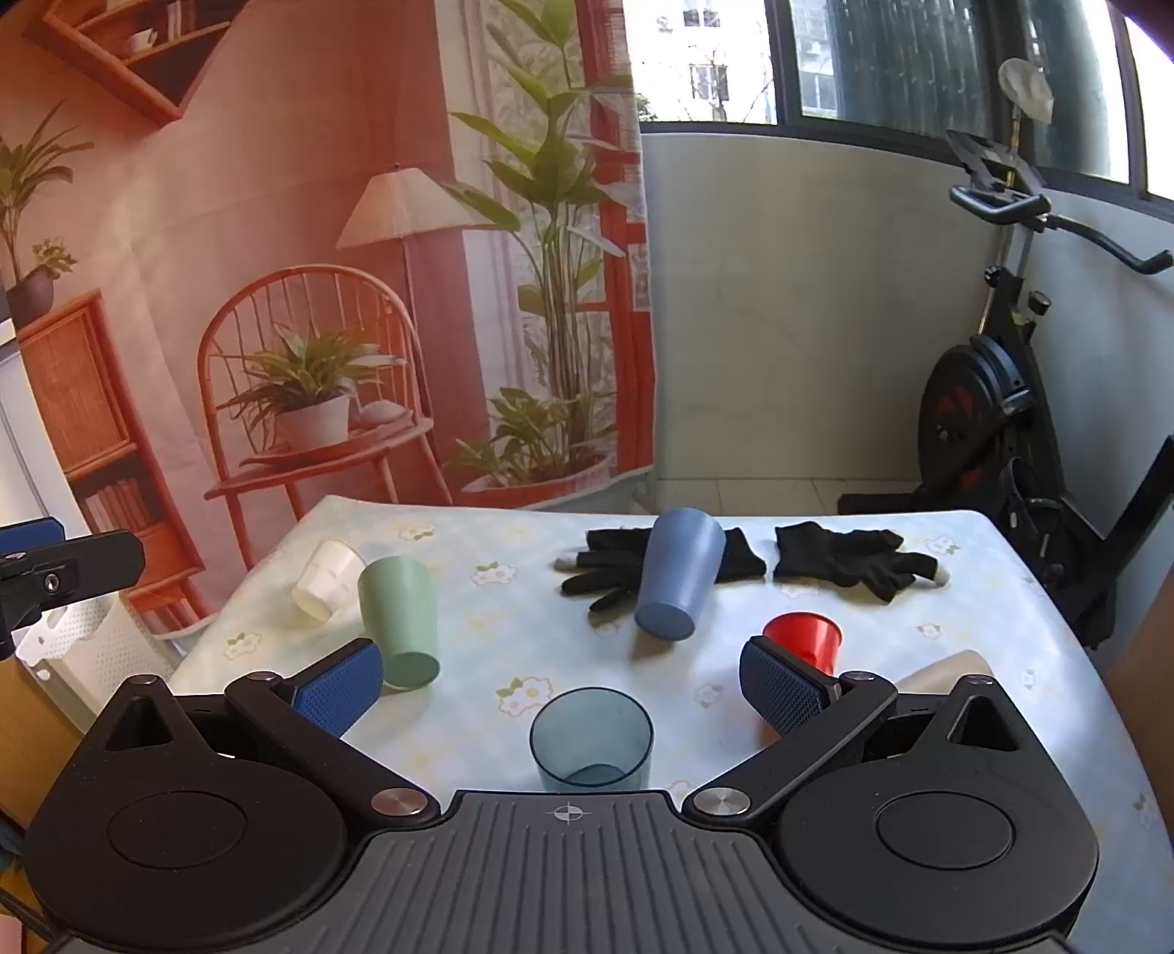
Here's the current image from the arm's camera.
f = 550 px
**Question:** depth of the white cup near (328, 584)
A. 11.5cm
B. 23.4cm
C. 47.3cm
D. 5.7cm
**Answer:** C

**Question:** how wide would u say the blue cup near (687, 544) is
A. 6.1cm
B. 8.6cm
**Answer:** A

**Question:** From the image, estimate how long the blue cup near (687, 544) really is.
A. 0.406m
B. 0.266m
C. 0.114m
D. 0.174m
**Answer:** C

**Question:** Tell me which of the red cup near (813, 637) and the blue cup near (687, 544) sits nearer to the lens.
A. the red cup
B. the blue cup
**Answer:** A

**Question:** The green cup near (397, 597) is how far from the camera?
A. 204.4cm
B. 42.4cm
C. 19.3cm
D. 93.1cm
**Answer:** B

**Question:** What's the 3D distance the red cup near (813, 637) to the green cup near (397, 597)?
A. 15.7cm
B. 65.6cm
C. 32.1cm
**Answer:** C

